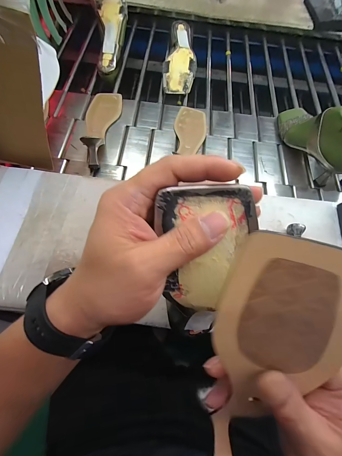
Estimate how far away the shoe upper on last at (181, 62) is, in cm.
66.6
